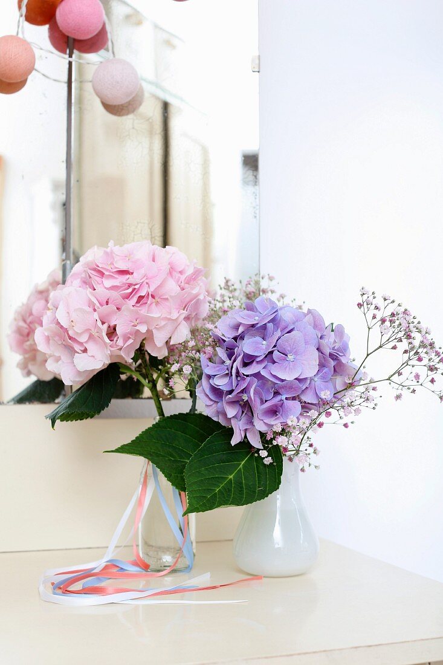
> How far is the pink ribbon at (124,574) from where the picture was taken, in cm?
Maybe 108.3 cm.
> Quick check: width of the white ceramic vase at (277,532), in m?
Something like 0.089 m.
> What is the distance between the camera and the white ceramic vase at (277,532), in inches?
Close to 42.5 in.
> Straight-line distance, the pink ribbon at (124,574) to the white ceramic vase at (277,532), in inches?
7.0 in or so.
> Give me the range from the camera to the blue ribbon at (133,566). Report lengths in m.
It's roughly 1.101 m from the lens.
